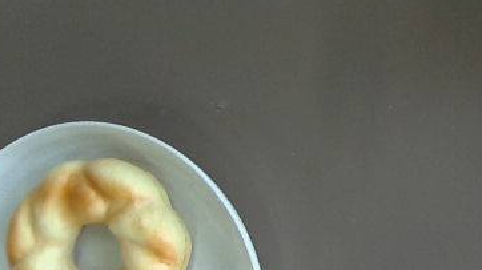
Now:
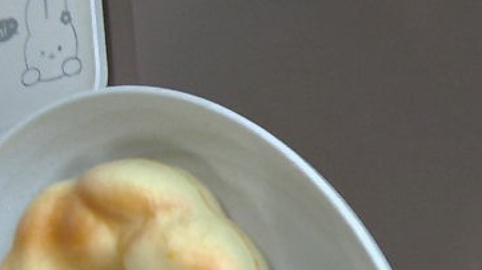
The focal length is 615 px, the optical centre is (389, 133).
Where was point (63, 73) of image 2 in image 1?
out of view
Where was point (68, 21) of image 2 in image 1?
out of view
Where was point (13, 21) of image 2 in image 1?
out of view
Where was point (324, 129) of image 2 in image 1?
out of view
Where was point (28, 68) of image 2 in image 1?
out of view
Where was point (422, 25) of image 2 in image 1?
out of view
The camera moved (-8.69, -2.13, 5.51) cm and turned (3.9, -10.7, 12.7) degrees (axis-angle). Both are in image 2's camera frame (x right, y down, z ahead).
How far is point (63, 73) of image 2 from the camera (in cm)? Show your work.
Same point in image 1: out of view, so can't triangulate
Depth ≈ 40.5 cm
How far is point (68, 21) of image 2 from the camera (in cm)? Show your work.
Same point in image 1: out of view, so can't triangulate
Depth ≈ 40.4 cm
